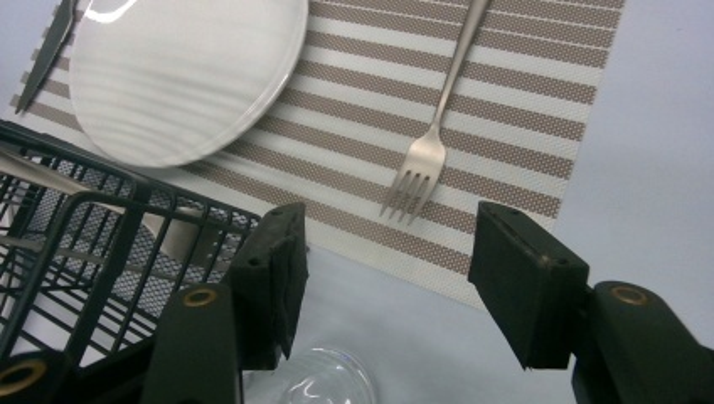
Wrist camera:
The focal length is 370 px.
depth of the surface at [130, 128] Close to 0.275 m.
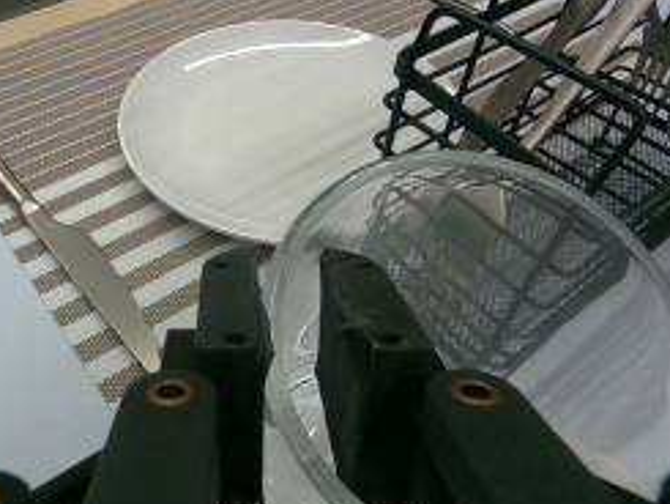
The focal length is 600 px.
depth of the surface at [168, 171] Close to 0.313 m.
